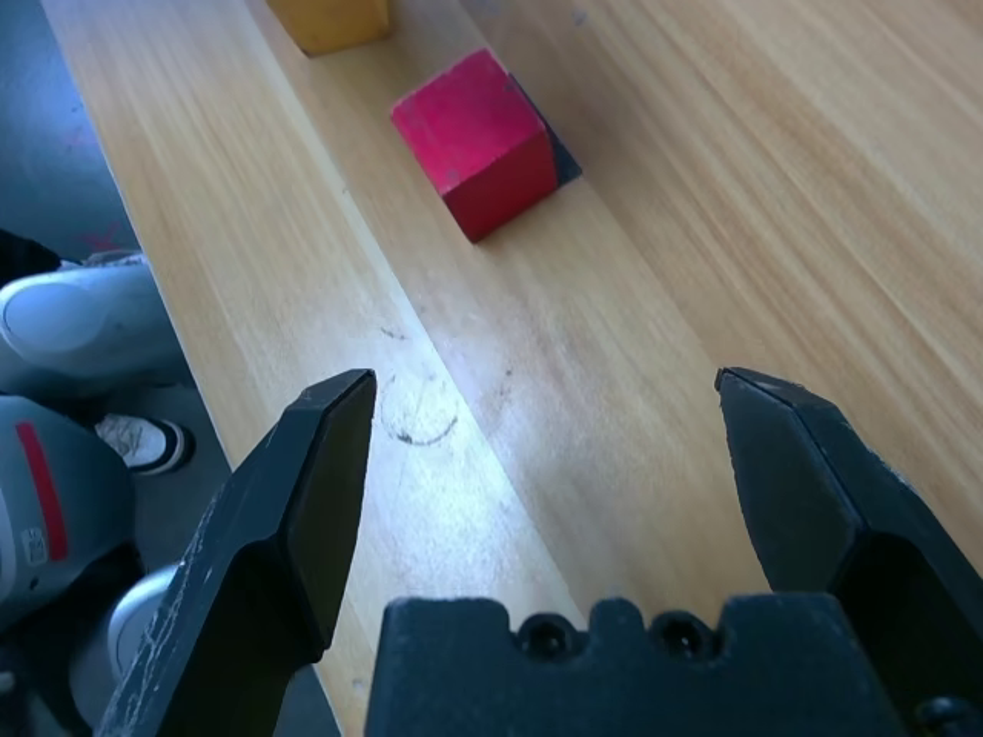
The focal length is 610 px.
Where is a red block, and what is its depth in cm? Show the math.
Position in the image: (469, 123)
Edge pixels: (438, 77), (524, 209)
Size in the image = √((524 − 438)² + (209 − 77)²) = 158 px
Real size ≈ 5.3 cm
Distance = focal length × real size ÷ size in the image = 610 × 5.3 ÷ 158 = 20.5 cm
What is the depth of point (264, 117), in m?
0.259
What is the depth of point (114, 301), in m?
0.436
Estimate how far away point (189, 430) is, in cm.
127.1
